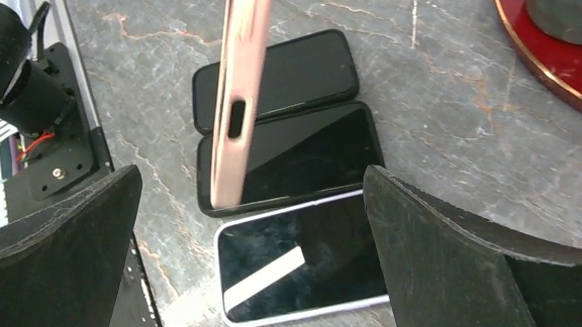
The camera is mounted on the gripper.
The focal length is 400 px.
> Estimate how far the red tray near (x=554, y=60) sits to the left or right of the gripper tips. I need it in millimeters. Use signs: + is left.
-228
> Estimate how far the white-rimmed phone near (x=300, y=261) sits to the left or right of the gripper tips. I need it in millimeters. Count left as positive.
-33
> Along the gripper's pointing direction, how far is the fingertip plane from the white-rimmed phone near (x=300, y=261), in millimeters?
23
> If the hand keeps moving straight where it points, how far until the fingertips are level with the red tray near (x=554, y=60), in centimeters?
14.4
